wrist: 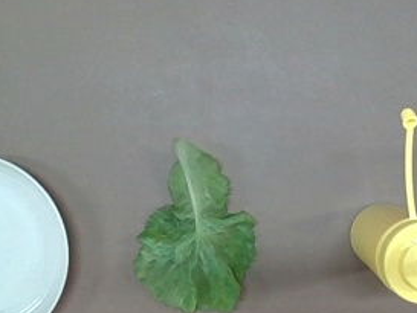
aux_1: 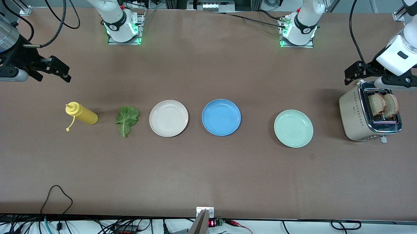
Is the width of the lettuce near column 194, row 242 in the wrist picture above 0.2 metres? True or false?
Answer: false
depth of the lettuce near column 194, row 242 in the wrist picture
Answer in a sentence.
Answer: The depth is 0.58 metres.
